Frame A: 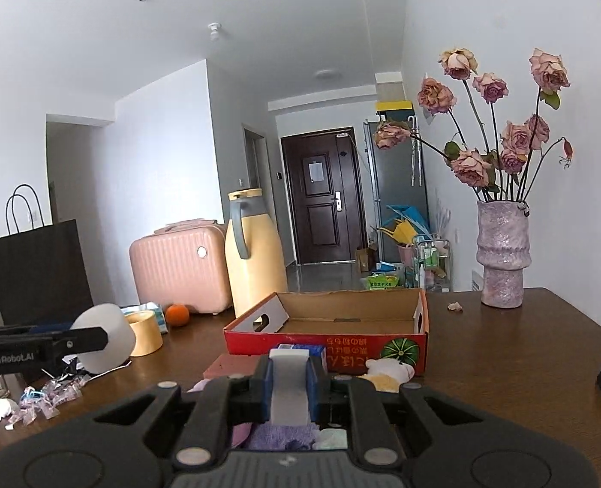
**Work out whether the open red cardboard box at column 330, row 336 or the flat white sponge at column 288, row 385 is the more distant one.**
the open red cardboard box

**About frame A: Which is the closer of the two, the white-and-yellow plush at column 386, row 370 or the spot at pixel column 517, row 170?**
the white-and-yellow plush at column 386, row 370

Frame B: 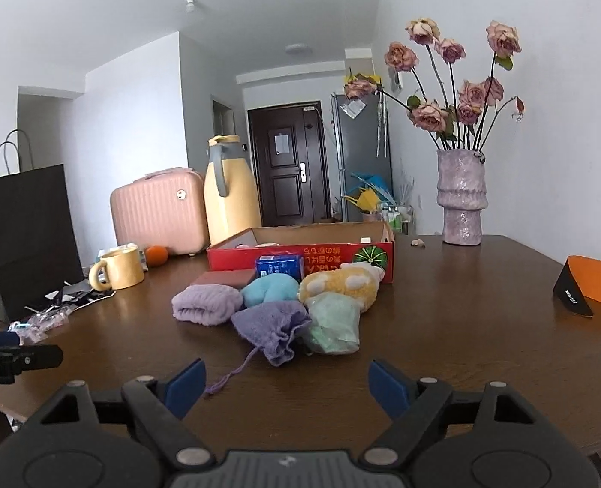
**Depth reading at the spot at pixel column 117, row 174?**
2.965 meters

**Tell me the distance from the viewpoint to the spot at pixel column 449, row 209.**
0.729 meters

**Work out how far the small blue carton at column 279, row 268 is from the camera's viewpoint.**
0.500 meters

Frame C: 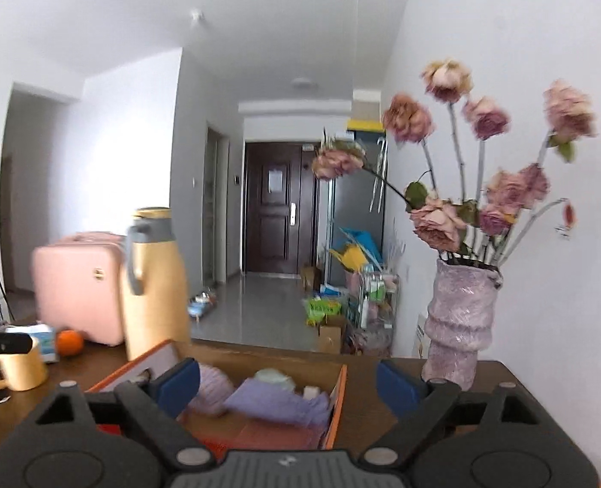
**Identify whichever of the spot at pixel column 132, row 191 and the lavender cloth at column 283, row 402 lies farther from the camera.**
the spot at pixel column 132, row 191

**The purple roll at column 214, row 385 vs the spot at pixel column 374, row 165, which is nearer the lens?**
the purple roll at column 214, row 385

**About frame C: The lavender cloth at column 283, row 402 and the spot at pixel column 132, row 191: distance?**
2.889 meters

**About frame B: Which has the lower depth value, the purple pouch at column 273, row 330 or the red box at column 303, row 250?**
the purple pouch

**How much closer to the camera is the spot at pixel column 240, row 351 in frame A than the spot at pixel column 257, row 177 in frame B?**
4.465 meters

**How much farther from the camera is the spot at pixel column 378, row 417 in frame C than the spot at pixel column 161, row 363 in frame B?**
0.116 meters

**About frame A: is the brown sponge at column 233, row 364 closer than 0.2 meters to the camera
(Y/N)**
N

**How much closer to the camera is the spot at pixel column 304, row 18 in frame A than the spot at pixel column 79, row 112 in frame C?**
0.443 meters

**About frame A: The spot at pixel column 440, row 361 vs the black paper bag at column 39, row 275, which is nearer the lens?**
the spot at pixel column 440, row 361

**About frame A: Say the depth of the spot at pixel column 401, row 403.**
0.079 meters

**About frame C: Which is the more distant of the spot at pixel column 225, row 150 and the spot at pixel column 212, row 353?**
the spot at pixel column 225, row 150

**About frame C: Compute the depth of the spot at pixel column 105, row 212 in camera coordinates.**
2.755 meters

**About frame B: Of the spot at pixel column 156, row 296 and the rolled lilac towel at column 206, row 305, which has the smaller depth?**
the rolled lilac towel at column 206, row 305

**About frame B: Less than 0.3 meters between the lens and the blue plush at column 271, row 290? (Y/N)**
N

